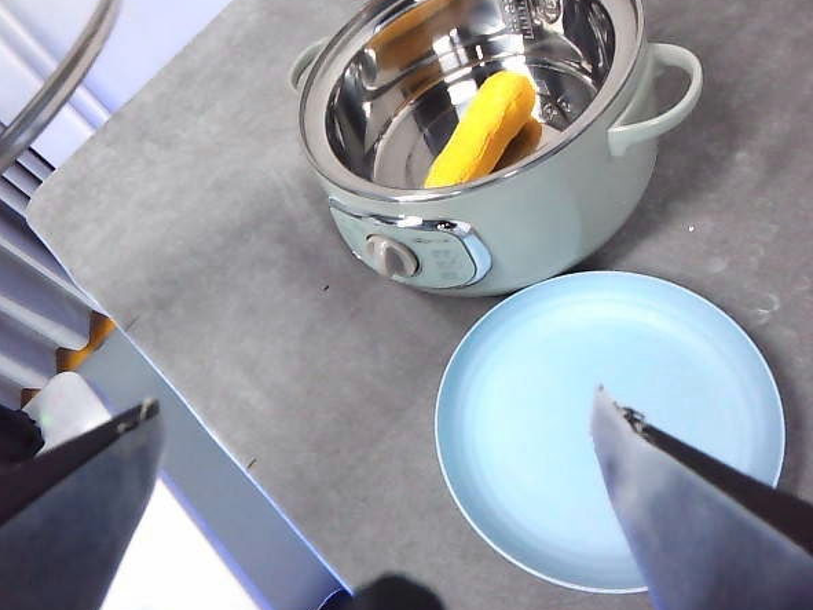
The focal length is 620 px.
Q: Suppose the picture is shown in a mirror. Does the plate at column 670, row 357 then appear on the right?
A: no
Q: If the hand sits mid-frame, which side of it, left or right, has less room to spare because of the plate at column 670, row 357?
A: right
